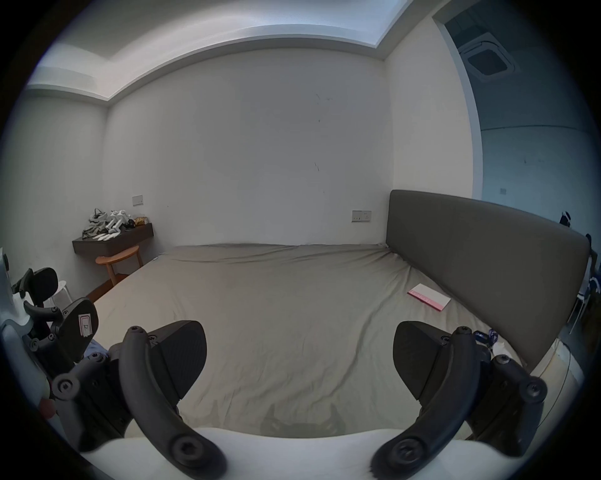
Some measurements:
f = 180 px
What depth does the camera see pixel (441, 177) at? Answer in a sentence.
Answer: The depth is 81.2 cm.
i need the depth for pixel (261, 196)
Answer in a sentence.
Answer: Its depth is about 138.1 cm.
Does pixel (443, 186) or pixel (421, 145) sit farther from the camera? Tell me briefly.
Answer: Farther: pixel (421, 145)
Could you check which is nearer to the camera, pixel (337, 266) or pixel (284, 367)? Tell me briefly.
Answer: Closer: pixel (284, 367)
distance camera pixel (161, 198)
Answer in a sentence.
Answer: It's about 131.7 cm away.
